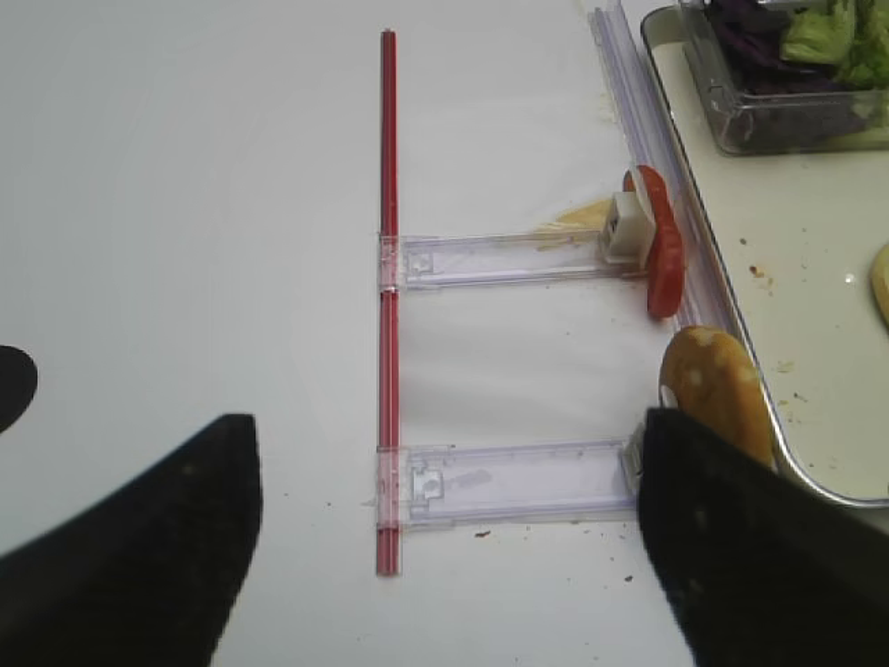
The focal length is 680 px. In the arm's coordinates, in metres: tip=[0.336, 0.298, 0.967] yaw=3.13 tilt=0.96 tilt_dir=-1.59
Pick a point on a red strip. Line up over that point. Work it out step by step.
Red strip: at (386, 535)
Spot straight below the gripper: (444, 638)
Gap right in the picture ≈ -0.027 m
Gap up in the picture ≈ 0.044 m
Picture right, in the arm's axes = (cos(yaw), sin(yaw)) = (cos(3.13), sin(3.13)) = (-1.000, 0.012)
Picture up, in the arm's axes = (-sin(yaw), cos(yaw)) = (-0.012, -1.000)
Move = gap right · picture right + gap up · picture up = -0.027 · (-1.000, 0.012) + 0.044 · (-0.012, -1.000) = (0.026, -0.044) m
Target = tip + move = (0.336, 0.298) + (0.026, -0.044) = (0.362, 0.254) m
Distance to move = √(0.026² + (-0.044)²) = 0.051 m
Already lined up (within 0.02 m)? 0.051 ≥ 0.02, so no
